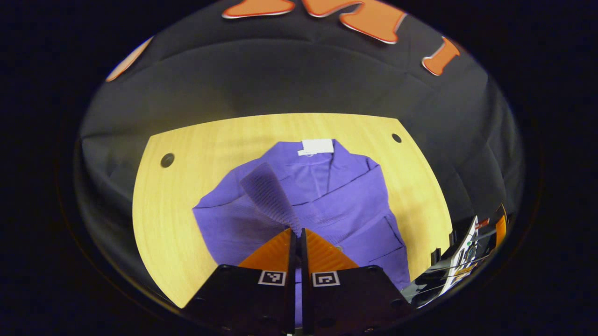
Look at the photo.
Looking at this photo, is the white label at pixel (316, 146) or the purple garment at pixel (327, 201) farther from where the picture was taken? the white label
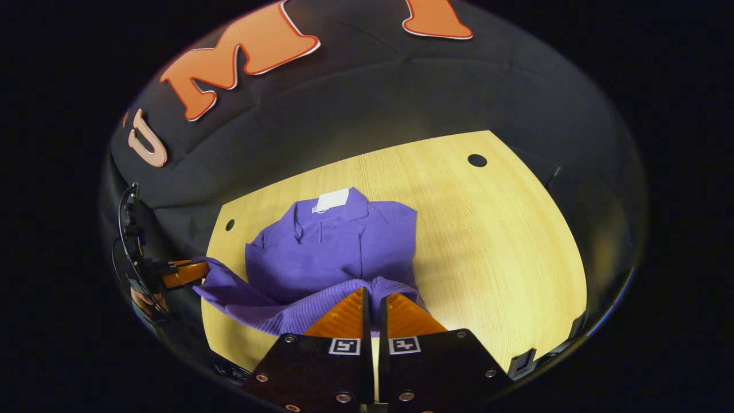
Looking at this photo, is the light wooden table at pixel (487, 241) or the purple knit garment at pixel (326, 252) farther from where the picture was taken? the purple knit garment
